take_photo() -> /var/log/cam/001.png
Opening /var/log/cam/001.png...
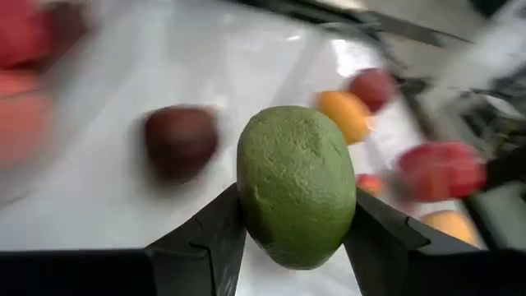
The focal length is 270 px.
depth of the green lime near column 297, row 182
76 mm
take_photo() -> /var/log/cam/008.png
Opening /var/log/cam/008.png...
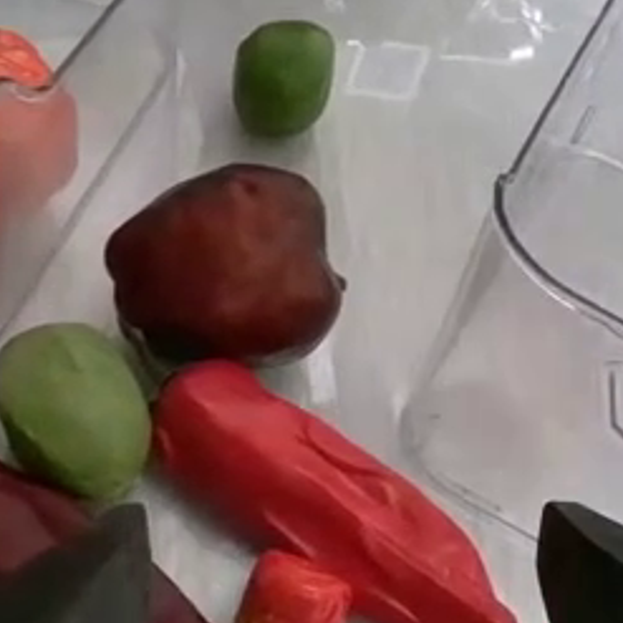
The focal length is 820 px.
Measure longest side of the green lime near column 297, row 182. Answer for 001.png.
53 mm
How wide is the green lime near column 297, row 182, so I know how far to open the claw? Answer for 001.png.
37 mm
